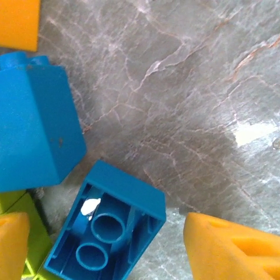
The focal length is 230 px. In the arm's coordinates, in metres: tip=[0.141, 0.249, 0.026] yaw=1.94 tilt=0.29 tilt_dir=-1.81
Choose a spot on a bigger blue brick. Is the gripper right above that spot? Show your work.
Bigger blue brick: at (14, 129)
Spot straight below the gripper: (107, 224)
Error right in the picture ≈ -0.025 m
Error up in the picture ≈ 0.043 m
Picture right, in the arm's axes = (cos(yaw), sin(yaw)) = (cos(1.94), sin(1.94)) = (-0.361, 0.933)
Picture up, in the arm's axes = (-sin(yaw), cos(yaw)) = (-0.933, -0.361)
Move = error right × picture right + error up × picture up = -0.025 × (-0.361, 0.933) + 0.043 × (-0.933, -0.361) = (-0.031, -0.039) m
New position = tip + move = (0.141, 0.249) + (-0.031, -0.039) = (0.110, 0.210) m
Length of the move = √((-0.031)² + (-0.039)²) = 0.050 m
Lined up (within 0.02 m)? 0.050 ≥ 0.02, so no
